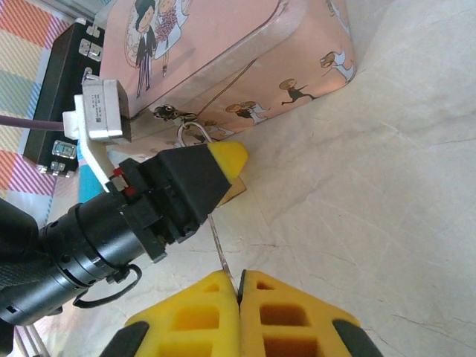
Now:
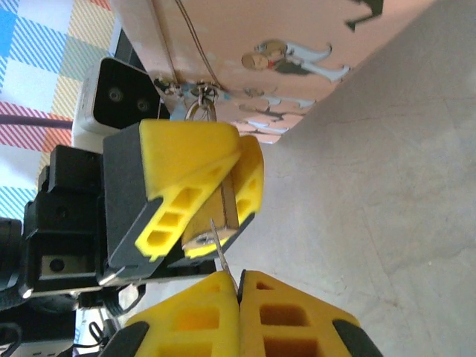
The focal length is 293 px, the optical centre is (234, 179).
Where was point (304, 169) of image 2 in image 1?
hidden
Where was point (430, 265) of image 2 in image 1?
[291, 211]
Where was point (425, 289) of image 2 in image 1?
[290, 228]
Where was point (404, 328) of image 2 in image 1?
[280, 260]
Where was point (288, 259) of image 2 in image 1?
[203, 235]
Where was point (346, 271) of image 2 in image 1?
[243, 231]
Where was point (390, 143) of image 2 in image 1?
[264, 132]
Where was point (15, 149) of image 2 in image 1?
out of view
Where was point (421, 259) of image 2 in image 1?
[286, 208]
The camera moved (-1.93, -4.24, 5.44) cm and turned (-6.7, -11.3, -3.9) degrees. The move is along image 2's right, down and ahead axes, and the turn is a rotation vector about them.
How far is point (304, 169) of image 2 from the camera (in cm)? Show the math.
Match in image 1: hidden, so can't triangulate
Depth by eye ≈ 23.4 cm
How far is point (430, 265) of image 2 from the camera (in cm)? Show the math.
Match in image 1: (291, 211)
Lens distortion: small
With the camera's turn undone = (291, 211) rotated by (6.7, 11.3, 3.9) degrees = (352, 183)
Shift in y = 183 − 265 = -82 px
Pixels from centre = 183 − 179 = 4 px
Depth = (focal length × move down − pixels from centre × move ahead) ÷ shift = (293 × (-4.24) − 4 × 5.44) ÷ (-82) = (-1242.32 − 21.76) ÷ (-82) = -1264.08 ÷ (-82) = 15.4 cm
